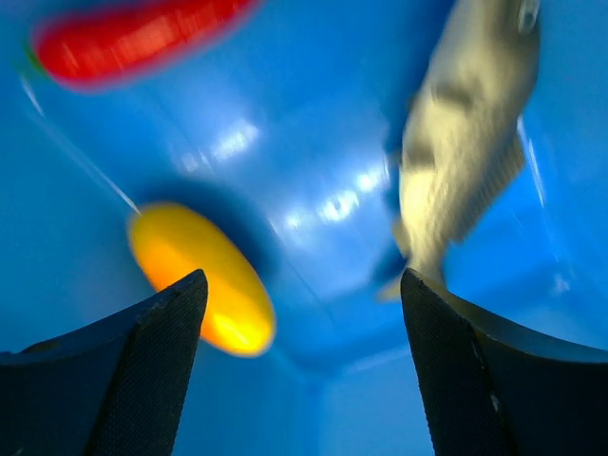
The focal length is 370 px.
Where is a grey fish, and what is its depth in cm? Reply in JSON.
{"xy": [461, 154], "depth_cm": 17.8}
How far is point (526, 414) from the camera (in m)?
0.06
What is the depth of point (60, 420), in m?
0.06
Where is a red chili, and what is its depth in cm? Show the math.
Position in the image: (108, 45)
Opposite edges: (37, 59), (231, 21)
Size in pixels = sqrt((231 - 37)^2 + (59 - 21)^2) = 198 px
True size: about 9.1 cm
Depth = focal length * true size / size in pixels = 370 * 9.1 / 198 = 17.0 cm
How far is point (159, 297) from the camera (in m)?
0.11
